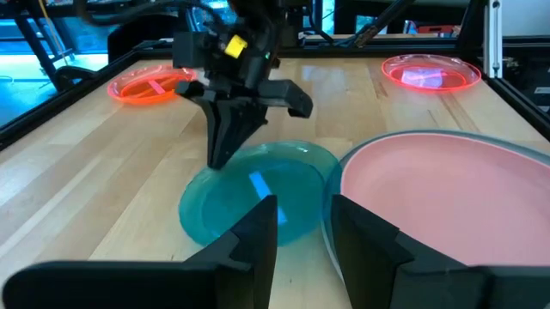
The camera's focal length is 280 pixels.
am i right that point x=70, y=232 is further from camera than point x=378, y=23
Nope
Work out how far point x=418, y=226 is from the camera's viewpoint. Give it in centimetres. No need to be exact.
It's about 24 cm away.
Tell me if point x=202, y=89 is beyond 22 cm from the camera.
Yep
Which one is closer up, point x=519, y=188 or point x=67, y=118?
It looks like point x=519, y=188 is nearer.
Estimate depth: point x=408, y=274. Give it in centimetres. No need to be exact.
About 5 cm.
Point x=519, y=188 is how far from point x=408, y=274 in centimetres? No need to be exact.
Estimated: 27 cm.
